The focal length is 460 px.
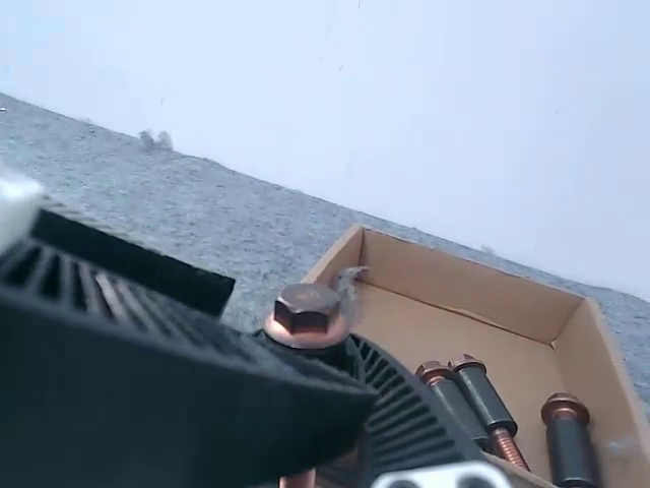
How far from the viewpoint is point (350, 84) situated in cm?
43.7

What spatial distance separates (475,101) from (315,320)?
1.168 feet

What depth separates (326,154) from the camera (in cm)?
47.1

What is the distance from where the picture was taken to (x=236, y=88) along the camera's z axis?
0.481m

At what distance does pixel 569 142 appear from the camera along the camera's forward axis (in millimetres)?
388

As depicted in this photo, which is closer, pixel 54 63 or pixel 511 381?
pixel 511 381

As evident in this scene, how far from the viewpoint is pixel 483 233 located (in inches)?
17.45

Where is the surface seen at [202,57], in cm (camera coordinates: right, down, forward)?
(-12.3, -19.2, 48.2)

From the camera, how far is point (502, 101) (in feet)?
1.296

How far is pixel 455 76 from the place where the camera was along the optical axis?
0.401m

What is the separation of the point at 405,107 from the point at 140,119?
30.9 centimetres

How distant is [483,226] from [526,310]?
0.498ft

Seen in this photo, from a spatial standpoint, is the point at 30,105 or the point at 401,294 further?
the point at 30,105

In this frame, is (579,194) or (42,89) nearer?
(579,194)

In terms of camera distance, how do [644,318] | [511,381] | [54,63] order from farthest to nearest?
[54,63], [644,318], [511,381]

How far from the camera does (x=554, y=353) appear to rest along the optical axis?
297 millimetres

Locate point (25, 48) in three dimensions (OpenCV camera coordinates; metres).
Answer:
(-0.358, -0.235, 0.557)

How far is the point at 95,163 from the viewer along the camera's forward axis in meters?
0.468

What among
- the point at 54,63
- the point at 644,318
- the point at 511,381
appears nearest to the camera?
the point at 511,381

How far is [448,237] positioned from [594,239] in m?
0.126

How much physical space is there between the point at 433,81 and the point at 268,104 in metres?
0.166

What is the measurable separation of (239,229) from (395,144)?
0.173 meters

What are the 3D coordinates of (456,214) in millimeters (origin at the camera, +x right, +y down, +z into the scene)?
(132, -27, 446)
